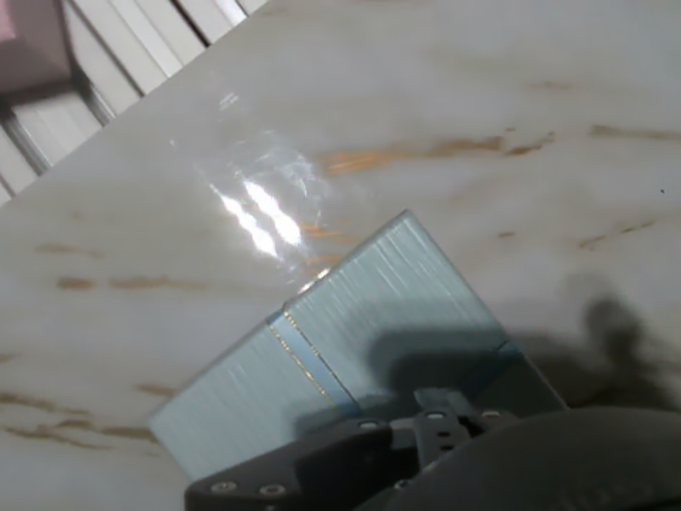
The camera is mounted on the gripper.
<question>How far back from the lens is the ribboned blue lid at 349,341 (metres)?</question>
<answer>Roughly 0.282 m from the viewpoint.</answer>
<question>How far away does point 298,418 sit from the point where this was shot (metres)?</question>
<answer>Somewhere near 0.280 m.</answer>
<question>Give me the depth of point 7,222. Use metres.</question>
<answer>That's 0.352 m.</answer>
<question>Between point 639,127 and point 517,381, which is nearer the lens?</question>
<answer>Point 517,381, I think.</answer>
